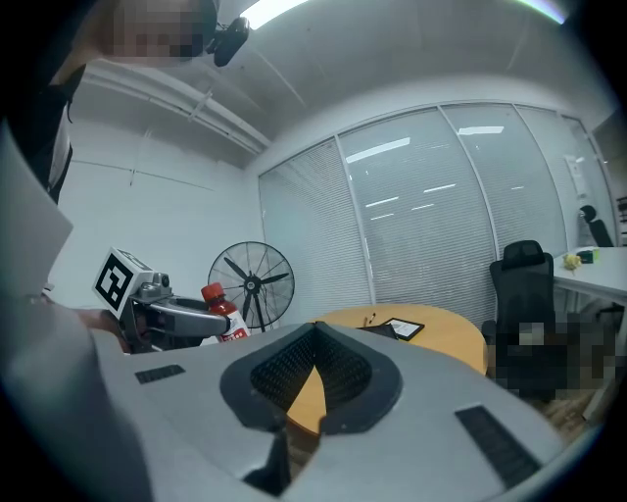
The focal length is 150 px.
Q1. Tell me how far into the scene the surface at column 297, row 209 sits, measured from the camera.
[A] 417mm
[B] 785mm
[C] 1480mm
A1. C

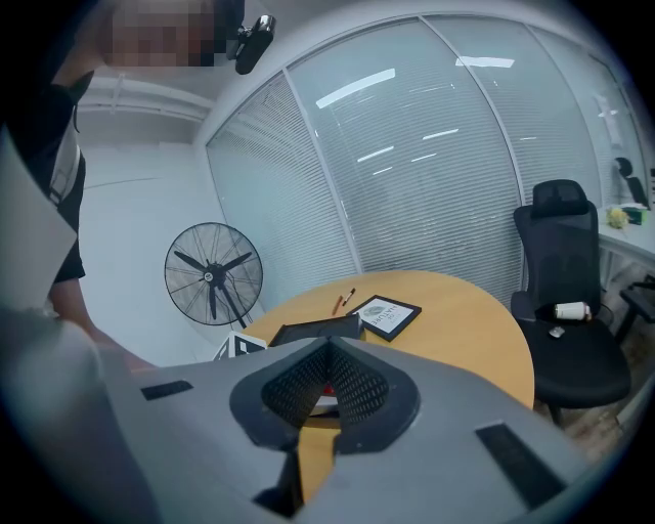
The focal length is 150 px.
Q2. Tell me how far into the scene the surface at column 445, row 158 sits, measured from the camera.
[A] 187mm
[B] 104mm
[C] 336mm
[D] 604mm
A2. D

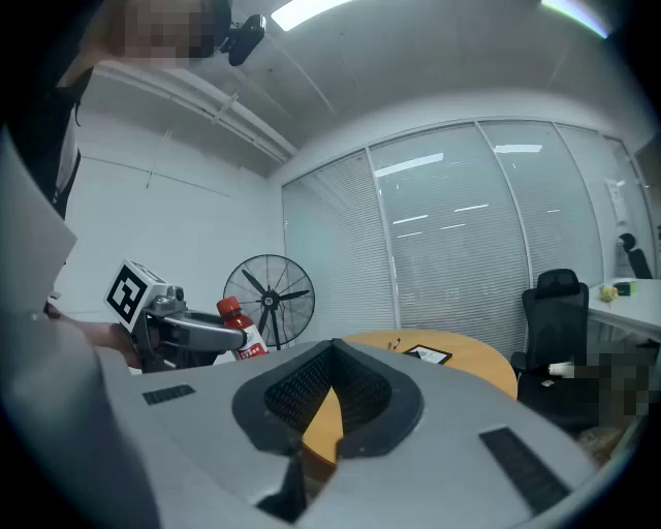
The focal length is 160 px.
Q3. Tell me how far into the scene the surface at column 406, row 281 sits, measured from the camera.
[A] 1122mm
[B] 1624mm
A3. A

